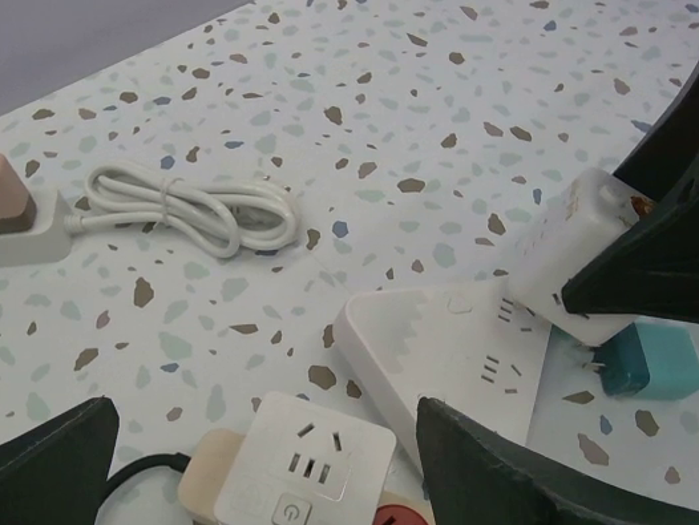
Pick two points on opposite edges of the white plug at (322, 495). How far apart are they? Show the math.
Actual size: about 5.8 cm
Edge pixels: (232, 464), (374, 513)
Apparent size = sqrt((374 - 232)^2 + (513 - 464)^2) = 150 px
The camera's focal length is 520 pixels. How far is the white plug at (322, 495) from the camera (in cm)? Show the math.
Depth = focal length * actual size / apparent size = 520 * 5.8 / 150 = 20.1 cm
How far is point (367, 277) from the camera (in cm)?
36.0
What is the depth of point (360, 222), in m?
0.385
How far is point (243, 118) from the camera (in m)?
0.449
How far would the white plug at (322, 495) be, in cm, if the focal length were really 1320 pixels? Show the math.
Depth = focal length * actual size / apparent size = 1320 * 5.8 / 150 = 51.0 cm
